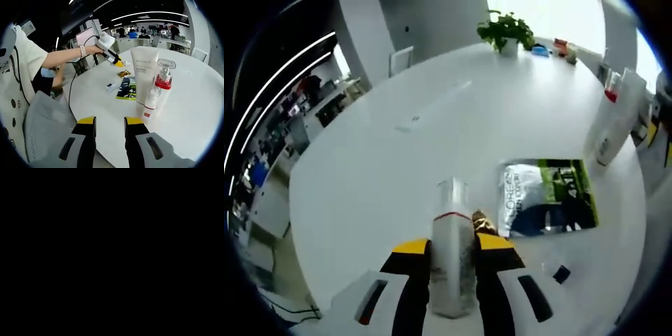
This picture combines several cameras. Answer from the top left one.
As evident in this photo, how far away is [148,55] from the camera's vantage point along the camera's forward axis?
122 millimetres

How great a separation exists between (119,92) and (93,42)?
21.92 inches

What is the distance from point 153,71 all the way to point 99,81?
0.333 metres

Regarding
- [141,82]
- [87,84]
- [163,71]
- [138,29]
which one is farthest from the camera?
[138,29]

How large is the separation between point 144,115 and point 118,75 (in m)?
0.295

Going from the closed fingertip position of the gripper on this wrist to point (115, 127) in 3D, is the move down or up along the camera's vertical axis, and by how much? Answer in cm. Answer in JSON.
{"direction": "down", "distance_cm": 7.5}

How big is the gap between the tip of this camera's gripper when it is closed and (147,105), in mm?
67

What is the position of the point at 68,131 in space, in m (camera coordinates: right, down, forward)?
(-0.161, 0.180, 0.210)

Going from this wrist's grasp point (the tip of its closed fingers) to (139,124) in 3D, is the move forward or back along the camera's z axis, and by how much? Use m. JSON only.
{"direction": "back", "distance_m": 0.047}

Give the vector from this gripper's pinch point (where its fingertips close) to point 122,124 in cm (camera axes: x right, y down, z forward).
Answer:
(2.5, 6.6, 7.2)

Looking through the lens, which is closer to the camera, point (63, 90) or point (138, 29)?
point (63, 90)

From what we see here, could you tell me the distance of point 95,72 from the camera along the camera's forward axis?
21.12 inches

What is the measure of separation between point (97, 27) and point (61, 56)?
418.7 centimetres

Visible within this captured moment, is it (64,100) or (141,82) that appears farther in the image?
(64,100)

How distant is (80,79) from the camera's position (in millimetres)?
515

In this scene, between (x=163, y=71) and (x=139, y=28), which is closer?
(x=163, y=71)

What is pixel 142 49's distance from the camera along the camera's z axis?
0.411ft

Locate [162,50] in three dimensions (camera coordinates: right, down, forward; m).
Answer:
(0.640, -0.417, 0.677)

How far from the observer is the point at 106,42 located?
11.57 inches

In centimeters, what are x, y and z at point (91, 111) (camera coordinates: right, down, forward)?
(-7.3, 10.4, 26.6)

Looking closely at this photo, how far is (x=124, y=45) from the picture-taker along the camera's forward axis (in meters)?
2.587

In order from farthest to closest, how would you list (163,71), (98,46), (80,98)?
1. (80,98)
2. (98,46)
3. (163,71)

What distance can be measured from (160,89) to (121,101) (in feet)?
0.568

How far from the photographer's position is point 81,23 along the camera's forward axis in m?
0.466

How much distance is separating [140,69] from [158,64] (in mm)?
43

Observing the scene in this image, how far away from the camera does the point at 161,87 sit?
12.3cm

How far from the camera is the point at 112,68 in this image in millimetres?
530
